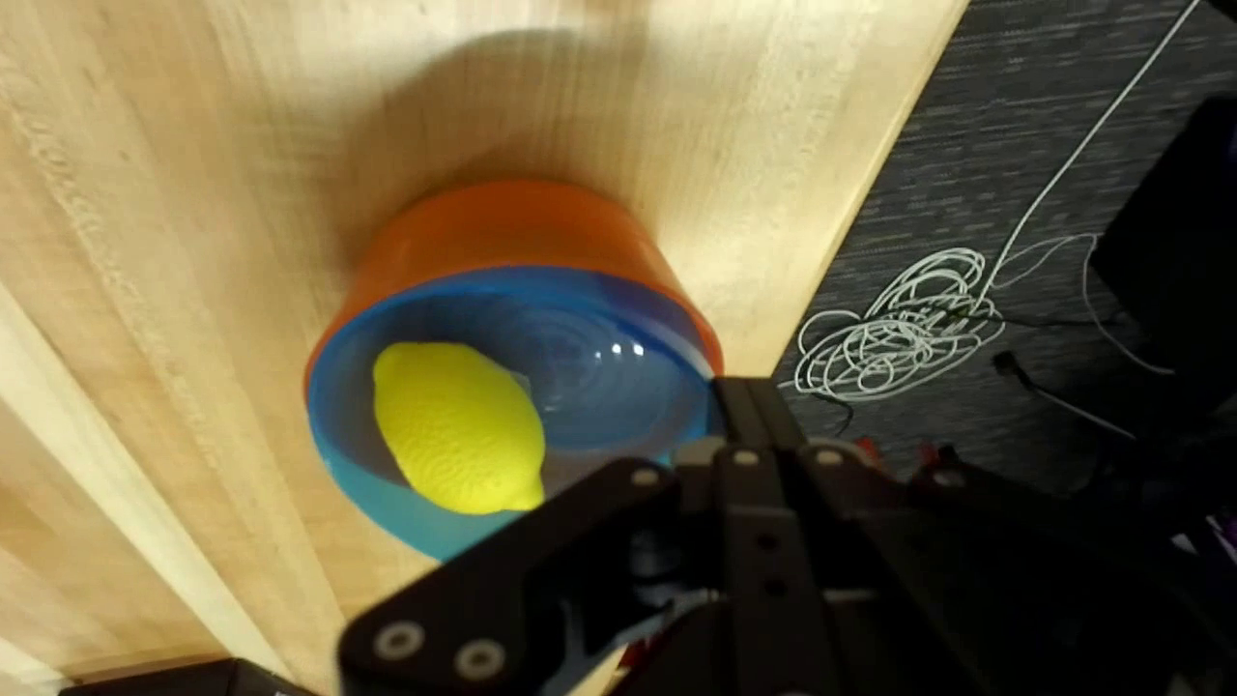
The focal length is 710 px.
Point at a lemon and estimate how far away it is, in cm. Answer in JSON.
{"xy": [460, 426], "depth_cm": 18.3}
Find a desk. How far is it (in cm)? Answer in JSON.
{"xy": [144, 192], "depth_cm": 19.3}
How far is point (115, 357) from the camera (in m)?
0.24
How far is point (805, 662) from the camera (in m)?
0.07
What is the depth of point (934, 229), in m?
1.68
